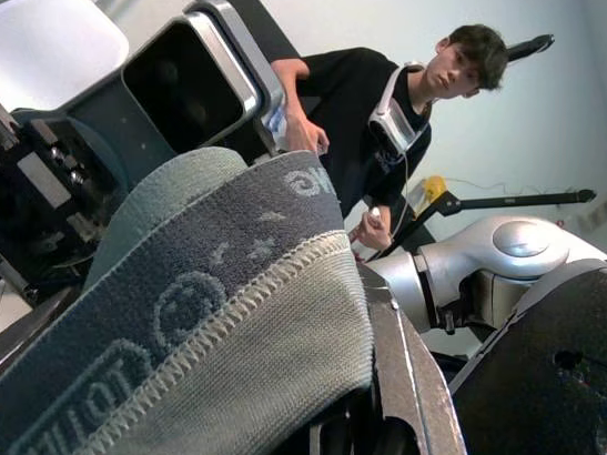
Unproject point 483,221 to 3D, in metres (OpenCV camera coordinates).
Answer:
(0.140, -0.005, 0.346)

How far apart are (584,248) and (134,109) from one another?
11.48 inches

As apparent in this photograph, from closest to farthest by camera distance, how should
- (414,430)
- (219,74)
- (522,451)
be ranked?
(414,430), (219,74), (522,451)

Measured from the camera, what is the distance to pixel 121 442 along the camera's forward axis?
0.063 m

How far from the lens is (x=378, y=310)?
82 millimetres

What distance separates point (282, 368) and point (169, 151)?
12.7 cm

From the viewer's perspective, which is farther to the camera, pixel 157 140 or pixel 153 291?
pixel 157 140

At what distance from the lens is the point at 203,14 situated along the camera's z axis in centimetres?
14.7

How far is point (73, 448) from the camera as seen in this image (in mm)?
64

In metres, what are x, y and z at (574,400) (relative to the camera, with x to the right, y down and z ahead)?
(0.127, 0.081, 0.209)

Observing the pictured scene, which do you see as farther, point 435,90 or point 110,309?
point 435,90

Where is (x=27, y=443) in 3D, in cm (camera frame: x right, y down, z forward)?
(-4.0, 3.1, 6.6)

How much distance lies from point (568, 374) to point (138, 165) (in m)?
0.221

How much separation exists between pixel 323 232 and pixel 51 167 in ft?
0.334

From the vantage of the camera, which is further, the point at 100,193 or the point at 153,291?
the point at 100,193

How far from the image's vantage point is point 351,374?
6.5 cm

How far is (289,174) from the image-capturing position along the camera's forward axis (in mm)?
74

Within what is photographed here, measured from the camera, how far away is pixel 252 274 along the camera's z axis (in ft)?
0.214

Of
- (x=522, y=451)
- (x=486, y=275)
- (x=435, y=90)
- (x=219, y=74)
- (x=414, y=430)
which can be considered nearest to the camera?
(x=414, y=430)

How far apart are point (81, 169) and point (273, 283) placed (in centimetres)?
11.2

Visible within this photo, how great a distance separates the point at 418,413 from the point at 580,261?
26.0 centimetres

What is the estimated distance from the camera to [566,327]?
9.21 inches

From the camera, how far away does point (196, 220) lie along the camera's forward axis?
6.8 cm
